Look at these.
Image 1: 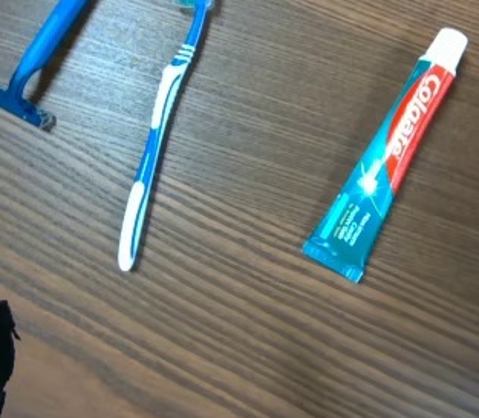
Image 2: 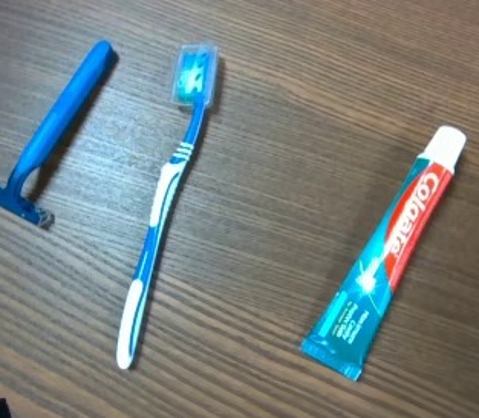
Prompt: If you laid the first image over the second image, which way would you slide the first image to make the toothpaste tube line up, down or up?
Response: Down.

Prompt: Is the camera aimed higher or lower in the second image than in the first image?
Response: Higher.

